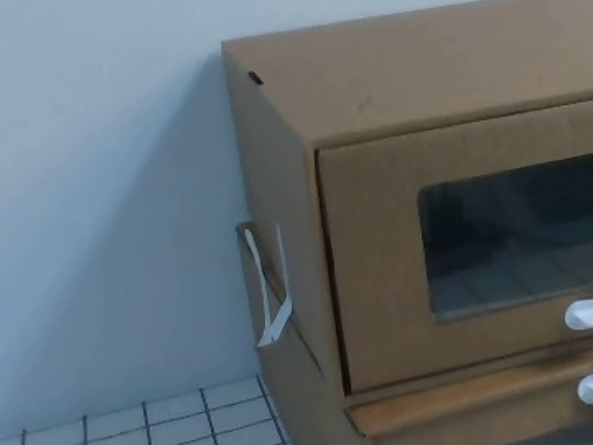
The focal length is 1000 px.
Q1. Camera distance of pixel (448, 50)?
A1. 61.3 centimetres

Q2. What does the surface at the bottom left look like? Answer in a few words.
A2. White with a dark grid

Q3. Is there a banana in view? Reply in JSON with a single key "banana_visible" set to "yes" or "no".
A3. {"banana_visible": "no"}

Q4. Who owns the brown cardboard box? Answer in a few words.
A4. Can't tell from the photo.

